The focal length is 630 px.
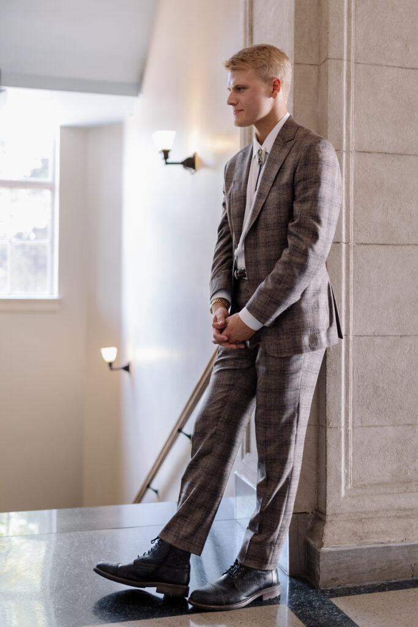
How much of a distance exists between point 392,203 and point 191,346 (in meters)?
2.39

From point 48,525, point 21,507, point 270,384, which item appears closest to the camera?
point 270,384

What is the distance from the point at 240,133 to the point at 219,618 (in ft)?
6.56

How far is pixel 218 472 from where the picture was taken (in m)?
2.01

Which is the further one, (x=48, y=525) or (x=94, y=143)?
(x=94, y=143)

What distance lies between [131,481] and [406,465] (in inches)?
195

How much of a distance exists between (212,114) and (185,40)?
1.18 m

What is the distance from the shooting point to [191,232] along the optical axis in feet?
14.7

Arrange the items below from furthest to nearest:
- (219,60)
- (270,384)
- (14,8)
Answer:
(14,8) → (219,60) → (270,384)

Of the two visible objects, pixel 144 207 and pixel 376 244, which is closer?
pixel 376 244

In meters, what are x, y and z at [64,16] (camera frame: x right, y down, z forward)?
(-1.42, -2.92, 6.24)

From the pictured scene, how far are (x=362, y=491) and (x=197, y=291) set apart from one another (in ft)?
7.38

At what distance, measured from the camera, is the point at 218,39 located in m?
3.87

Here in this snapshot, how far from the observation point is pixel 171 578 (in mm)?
1952

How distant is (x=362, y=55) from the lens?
224 cm

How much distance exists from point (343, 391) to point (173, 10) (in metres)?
4.31

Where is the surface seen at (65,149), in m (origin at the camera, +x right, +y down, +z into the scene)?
(-1.80, -2.07, 7.98)

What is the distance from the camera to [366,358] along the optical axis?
7.47ft

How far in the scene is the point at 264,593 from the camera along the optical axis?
6.52ft

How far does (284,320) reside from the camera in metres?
1.95

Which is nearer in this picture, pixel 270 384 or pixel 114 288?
pixel 270 384

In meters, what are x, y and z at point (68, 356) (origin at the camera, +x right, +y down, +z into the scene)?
(-1.76, 0.54, 7.98)

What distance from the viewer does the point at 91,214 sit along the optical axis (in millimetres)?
8078
